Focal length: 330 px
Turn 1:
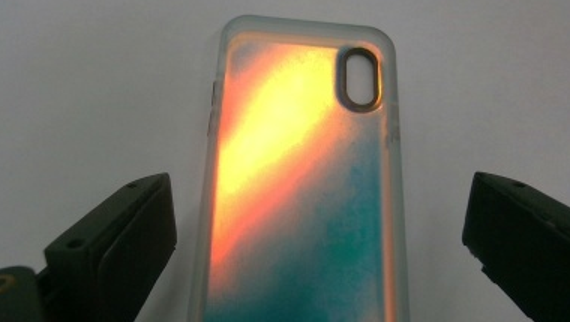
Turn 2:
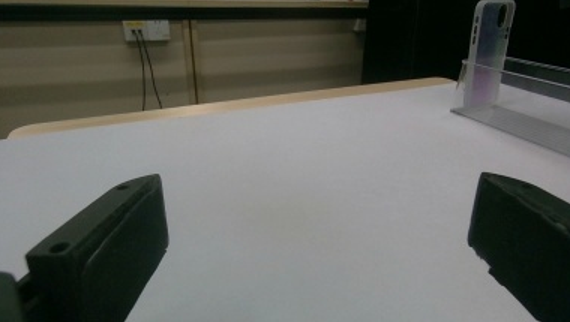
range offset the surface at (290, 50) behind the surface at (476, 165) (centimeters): 134.1
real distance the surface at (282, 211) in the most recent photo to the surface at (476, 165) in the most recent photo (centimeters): 21.8
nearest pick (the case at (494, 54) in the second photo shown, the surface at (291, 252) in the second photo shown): surface at (291, 252) in the second photo shown
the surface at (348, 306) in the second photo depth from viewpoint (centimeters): 18.7
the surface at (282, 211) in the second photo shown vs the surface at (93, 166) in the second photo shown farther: surface at (93, 166) in the second photo shown
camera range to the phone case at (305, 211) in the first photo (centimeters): 12.9
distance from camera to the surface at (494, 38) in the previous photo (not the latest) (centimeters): 16.5
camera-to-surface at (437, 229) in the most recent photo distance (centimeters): 24.7
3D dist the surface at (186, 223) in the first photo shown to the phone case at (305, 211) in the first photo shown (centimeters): 4.6
